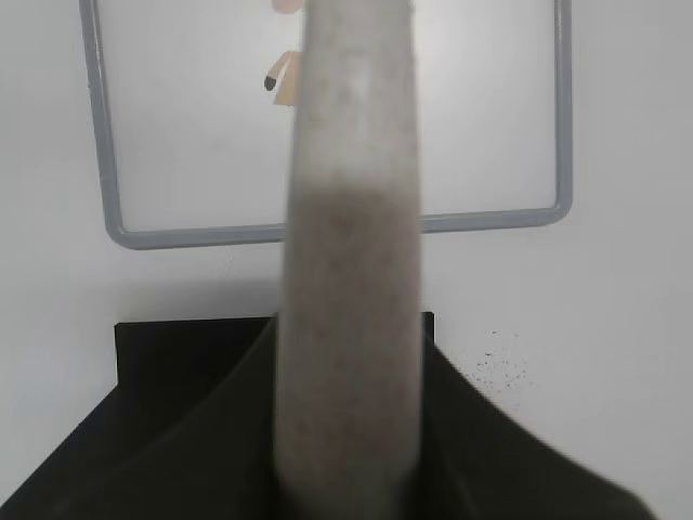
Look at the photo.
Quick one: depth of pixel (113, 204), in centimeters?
about 25.3 cm
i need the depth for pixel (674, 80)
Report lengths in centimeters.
about 25.3 cm
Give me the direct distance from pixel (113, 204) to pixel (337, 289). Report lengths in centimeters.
about 20.8 cm
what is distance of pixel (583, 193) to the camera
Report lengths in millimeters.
about 260 mm
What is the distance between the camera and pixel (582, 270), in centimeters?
about 26.5 cm
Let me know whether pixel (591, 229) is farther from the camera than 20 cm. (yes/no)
yes
